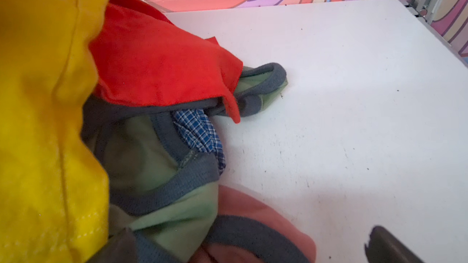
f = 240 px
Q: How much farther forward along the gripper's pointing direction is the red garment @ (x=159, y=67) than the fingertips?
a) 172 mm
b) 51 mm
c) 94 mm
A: c
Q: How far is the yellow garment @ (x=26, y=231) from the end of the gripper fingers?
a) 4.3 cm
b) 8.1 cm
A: b
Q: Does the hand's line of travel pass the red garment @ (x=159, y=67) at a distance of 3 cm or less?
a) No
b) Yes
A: a
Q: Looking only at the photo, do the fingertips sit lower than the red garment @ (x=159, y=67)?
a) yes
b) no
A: a
